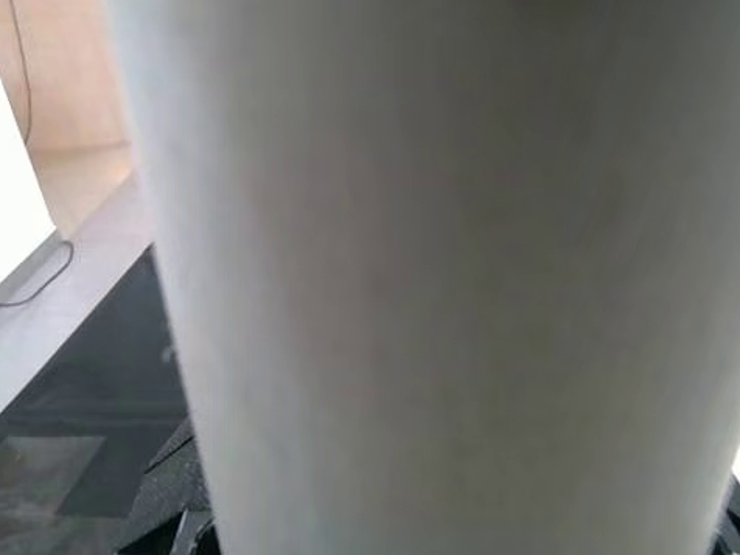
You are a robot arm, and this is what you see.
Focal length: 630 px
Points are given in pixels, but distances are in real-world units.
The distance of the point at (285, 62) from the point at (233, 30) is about 0.004 m.
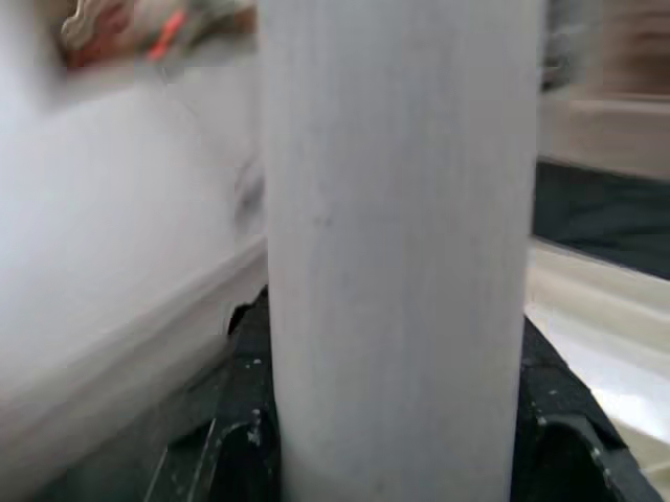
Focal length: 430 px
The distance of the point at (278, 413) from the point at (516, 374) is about 0.035 m.
